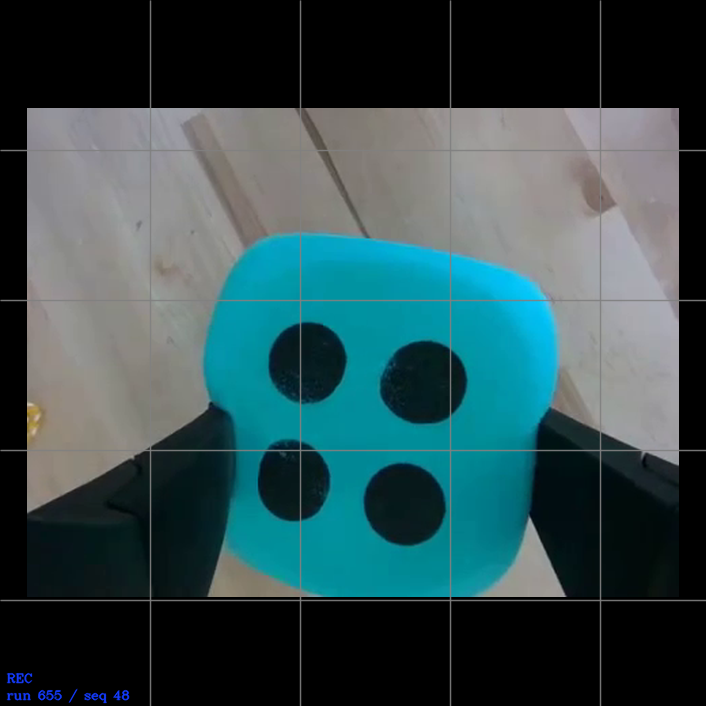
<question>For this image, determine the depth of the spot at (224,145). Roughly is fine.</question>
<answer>That's 17cm.</answer>
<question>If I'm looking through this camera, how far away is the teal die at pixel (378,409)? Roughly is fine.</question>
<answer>9cm, roughly.</answer>
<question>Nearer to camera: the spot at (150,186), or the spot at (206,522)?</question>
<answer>The closer one is the spot at (206,522).</answer>
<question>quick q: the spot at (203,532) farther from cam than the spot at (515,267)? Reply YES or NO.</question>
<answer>NO</answer>
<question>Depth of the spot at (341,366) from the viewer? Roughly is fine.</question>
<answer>The camera is 9cm from the spot at (341,366).</answer>
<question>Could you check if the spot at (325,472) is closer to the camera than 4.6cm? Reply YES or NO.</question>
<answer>NO</answer>
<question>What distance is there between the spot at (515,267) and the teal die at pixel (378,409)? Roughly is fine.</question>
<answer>Somewhere around 10cm.</answer>
